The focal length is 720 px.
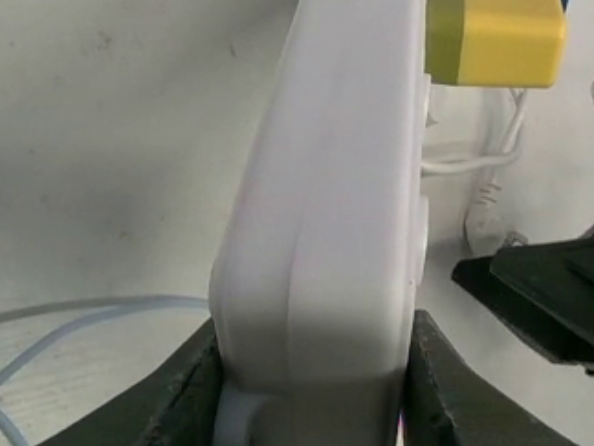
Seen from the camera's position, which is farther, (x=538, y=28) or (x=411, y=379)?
(x=538, y=28)

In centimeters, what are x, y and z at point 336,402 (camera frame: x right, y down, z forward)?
(0.6, 2.9, 11.5)

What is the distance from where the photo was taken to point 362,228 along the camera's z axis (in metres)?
0.112

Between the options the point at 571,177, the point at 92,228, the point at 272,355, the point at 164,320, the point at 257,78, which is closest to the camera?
the point at 272,355

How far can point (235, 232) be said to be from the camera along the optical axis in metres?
0.114

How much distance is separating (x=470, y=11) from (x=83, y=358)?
173 millimetres

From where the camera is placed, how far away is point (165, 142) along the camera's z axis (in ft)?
0.890

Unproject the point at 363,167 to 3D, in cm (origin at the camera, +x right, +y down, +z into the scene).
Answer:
(1.1, -0.9, 12.0)

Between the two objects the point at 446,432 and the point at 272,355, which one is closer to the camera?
the point at 446,432

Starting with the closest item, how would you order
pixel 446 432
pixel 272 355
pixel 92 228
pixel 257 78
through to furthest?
pixel 446 432 < pixel 272 355 < pixel 92 228 < pixel 257 78

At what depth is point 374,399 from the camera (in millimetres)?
114

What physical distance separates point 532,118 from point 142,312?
1.151ft

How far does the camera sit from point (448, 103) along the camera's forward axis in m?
0.420

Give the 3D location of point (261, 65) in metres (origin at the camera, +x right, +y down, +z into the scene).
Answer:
(-0.015, -0.067, 0.306)

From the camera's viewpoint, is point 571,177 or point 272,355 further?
point 571,177

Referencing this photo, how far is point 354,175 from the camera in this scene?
0.119 metres

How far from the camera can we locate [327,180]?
0.119 m

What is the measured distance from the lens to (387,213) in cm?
11.4

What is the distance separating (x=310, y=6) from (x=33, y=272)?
13.4 centimetres

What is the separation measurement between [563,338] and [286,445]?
30.0cm

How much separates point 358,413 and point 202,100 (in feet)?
0.627

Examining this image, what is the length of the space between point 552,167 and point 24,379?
42.8 centimetres

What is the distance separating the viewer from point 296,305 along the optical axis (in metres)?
0.106
